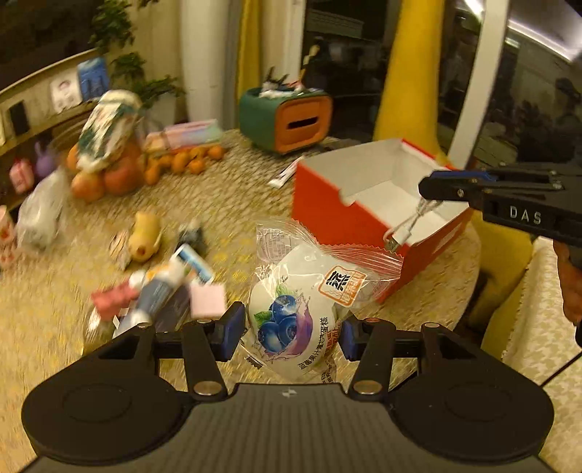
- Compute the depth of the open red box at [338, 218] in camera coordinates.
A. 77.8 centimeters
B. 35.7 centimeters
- B
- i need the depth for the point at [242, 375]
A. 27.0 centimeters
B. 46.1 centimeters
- A
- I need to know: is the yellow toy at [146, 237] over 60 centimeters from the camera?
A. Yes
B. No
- B
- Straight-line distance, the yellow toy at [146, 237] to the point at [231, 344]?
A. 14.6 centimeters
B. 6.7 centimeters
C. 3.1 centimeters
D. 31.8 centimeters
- D
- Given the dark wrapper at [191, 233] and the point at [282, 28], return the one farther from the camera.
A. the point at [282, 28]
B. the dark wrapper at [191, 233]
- A
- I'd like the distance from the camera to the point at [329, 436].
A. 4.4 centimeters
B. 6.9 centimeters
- A
